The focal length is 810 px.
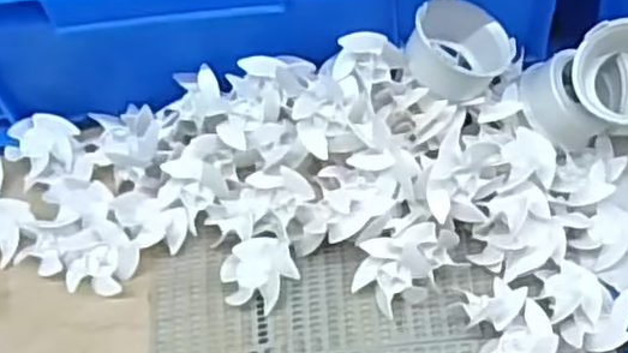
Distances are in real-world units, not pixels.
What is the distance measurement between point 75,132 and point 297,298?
0.167m

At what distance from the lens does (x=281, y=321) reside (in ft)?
1.349

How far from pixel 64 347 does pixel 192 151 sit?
4.65 inches

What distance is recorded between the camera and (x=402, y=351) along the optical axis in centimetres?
39.5

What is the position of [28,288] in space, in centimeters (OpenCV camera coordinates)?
(-14.9, 6.0, 44.8)

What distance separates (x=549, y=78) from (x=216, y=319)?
0.215 m

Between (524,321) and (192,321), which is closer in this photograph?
(524,321)

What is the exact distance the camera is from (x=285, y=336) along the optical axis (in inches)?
15.99

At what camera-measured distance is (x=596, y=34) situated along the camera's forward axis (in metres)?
0.404

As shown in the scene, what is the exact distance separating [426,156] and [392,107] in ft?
0.104

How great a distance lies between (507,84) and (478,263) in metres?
0.102

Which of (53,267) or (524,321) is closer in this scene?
(524,321)

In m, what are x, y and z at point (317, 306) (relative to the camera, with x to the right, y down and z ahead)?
(0.003, 0.067, 0.413)

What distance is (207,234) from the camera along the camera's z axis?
444 mm

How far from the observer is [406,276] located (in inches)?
15.82

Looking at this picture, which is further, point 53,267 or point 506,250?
point 53,267

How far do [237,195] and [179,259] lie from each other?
4.7cm

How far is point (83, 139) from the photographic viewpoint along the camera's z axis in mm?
483

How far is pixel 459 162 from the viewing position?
40.1 centimetres

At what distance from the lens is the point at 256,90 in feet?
1.445

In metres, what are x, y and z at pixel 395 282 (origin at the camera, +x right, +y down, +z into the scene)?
(0.042, 0.054, 0.404)
